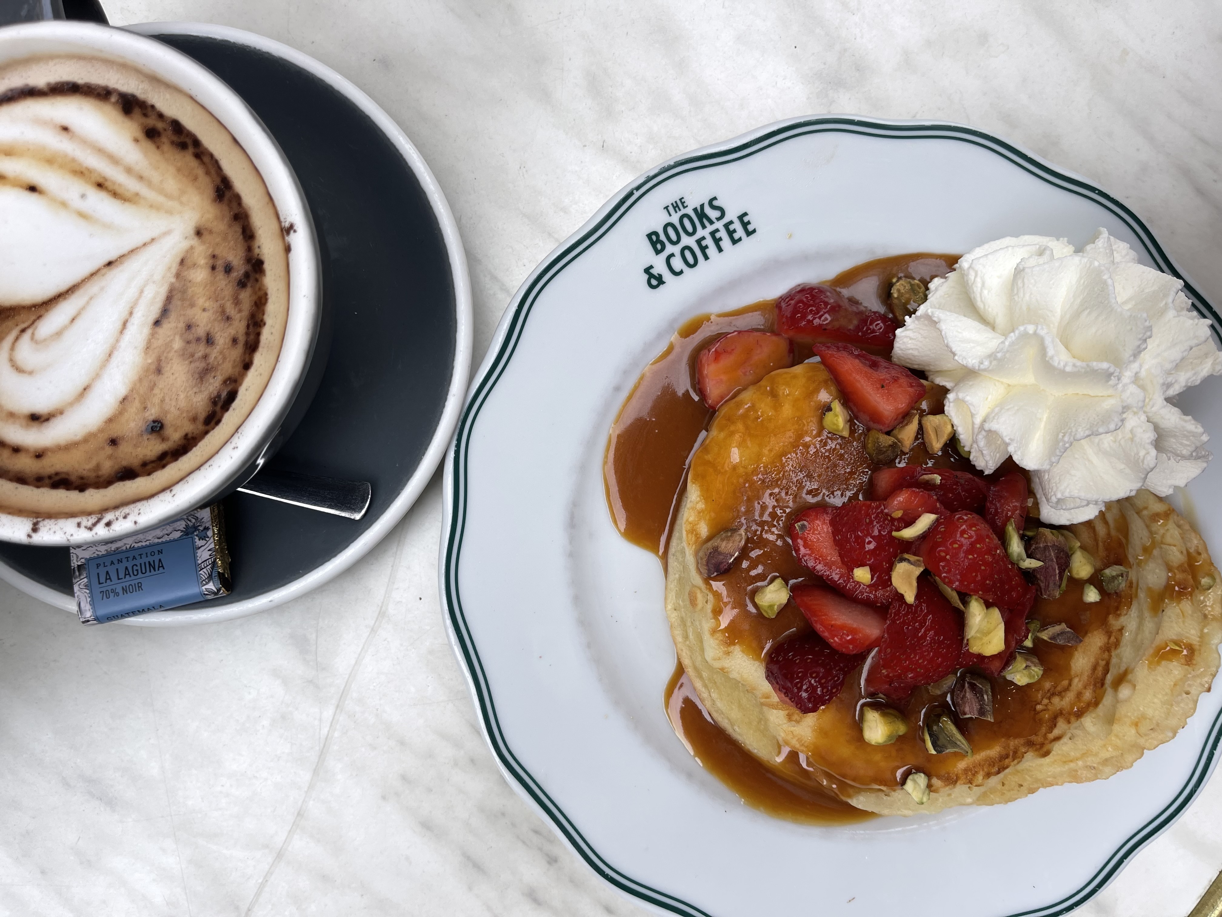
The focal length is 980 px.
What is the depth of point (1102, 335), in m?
0.247
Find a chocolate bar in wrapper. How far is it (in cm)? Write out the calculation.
Position in the image: (153, 569)
Opposite edges: (75, 593), (226, 544)
Size in the image = sqrt((226 - 75)**2 + (593 - 544)**2) = 159 px
Real size ~ 4.5 cm
Depth = focal length * real size / size in the image = 980 * 4.5 / 159 = 27.7 cm
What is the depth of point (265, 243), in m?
0.236
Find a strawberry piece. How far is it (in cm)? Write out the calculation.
Position in the image: (917, 643)
Opposite edges: (885, 693), (945, 597)
Size in the image = sqrt((945 - 885)**2 + (693 - 597)**2) = 113 px
Real size ~ 3.0 cm
Depth = focal length * real size / size in the image = 980 * 3.0 / 113 = 26.0 cm
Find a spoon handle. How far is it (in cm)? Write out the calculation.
Position in the image: (312, 492)
Opposite edges: (246, 482), (368, 500)
Size in the image = sqrt((368 - 246)**2 + (500 - 482)**2) = 123 px
Real size ~ 3.5 cm
Depth = focal length * real size / size in the image = 980 * 3.5 / 123 = 27.9 cm
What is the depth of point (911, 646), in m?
0.255
